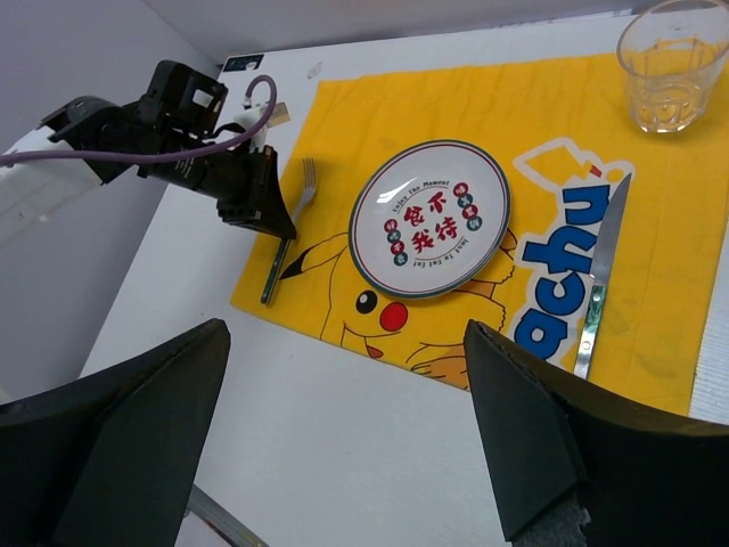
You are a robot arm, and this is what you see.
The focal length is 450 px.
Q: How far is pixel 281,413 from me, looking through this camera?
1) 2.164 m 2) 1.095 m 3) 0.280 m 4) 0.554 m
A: 4)
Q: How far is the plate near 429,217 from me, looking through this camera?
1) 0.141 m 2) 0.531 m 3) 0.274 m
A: 2)
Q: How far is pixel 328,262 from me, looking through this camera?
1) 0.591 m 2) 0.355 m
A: 1)
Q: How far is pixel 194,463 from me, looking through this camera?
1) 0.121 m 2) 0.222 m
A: 1)
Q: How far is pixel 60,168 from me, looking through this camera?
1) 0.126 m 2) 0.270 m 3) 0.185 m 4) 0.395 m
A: 4)
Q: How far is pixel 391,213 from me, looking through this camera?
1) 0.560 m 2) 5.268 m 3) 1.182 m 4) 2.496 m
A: 1)
